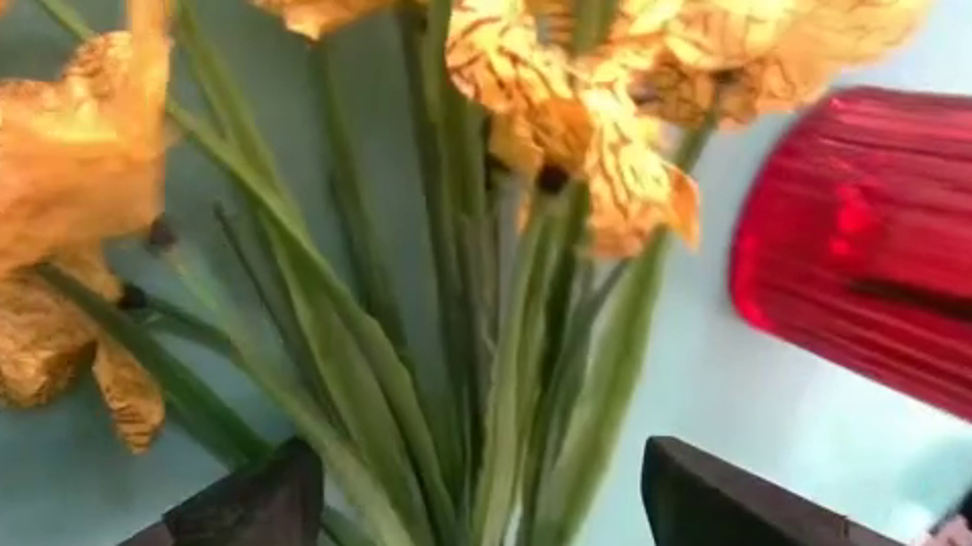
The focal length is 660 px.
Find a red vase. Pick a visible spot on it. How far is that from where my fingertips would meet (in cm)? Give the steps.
Where the fingertips would meet: pixel (492, 471), depth ≈ 11.0 cm
Red vase: pixel (903, 269), depth ≈ 12.4 cm
Forward = object depth − fingertip depth = 12.4 − 11.0 = 1.4 cm
Right of the fingertips ≈ 8.0 cm
Down from the fingertips ≈ -3.6 cm
Distance = √(forward² + right² + down²) = √(1.4² + 8.0² + (-3.6)²) = 8.9 cm
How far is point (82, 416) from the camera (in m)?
0.10
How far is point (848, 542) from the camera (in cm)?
7.0
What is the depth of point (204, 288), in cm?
10.2
